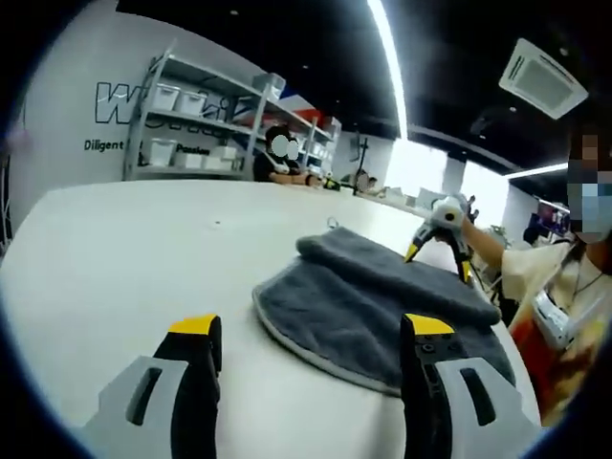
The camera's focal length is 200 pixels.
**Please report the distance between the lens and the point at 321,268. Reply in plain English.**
The distance from the camera to the point at 321,268 is 27.8 centimeters.

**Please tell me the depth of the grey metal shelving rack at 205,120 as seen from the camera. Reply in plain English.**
The grey metal shelving rack at 205,120 lies at roughly 168.0 centimeters from the camera.

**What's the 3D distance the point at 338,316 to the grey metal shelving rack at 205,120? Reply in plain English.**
The Euclidean distance from the point at 338,316 to the grey metal shelving rack at 205,120 measures 221.8 centimeters.

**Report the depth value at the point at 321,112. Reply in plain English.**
The estimated depth of the point at 321,112 from the camera is 466.8 centimeters.

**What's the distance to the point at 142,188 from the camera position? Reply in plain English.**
The range from the camera to the point at 142,188 is 49.6 centimeters.

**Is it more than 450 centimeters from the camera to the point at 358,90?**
No.

